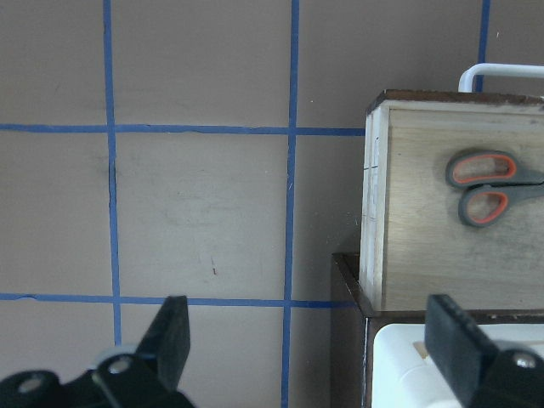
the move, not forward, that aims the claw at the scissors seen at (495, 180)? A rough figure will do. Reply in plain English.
Move 8 inches right and 0 inches up to align with the scissors seen at (495, 180).

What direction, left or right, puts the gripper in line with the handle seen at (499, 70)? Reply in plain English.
Looks like right.

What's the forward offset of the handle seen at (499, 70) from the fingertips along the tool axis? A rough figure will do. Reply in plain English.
10 inches ahead.

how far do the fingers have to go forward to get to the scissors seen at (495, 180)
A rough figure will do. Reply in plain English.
It's 10 inches.

